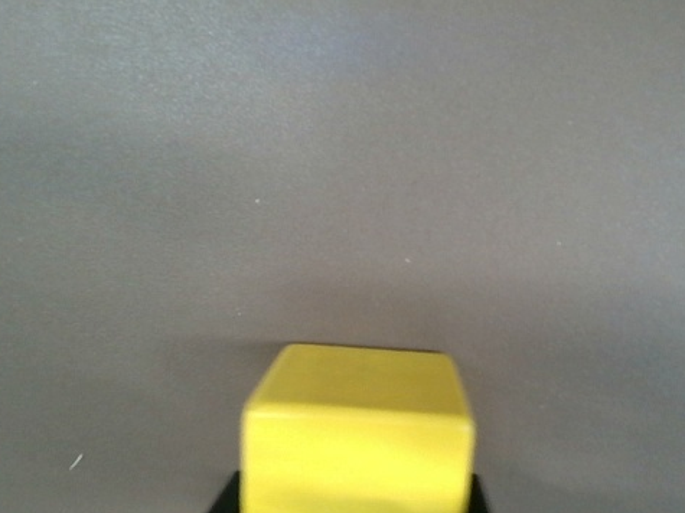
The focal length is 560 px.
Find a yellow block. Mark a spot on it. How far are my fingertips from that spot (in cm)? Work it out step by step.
Where the fingertips would meet: at (360, 503), depth ≈ 16.4 cm
Yellow block: at (356, 434), depth ≈ 12.0 cm
Ahead = object depth − fingertip depth = 12.0 − 16.4 = -4.4 cm
Right of the fingertips ≈ 0.2 cm
Down from the fingertips ≈ -3.1 cm
Total distance = √(ahead² + right² + down²) = √((-4.4)² + 0.2² + (-3.1)²) = 5.4 cm
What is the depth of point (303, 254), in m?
0.16
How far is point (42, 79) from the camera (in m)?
0.15
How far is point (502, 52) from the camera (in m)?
0.15
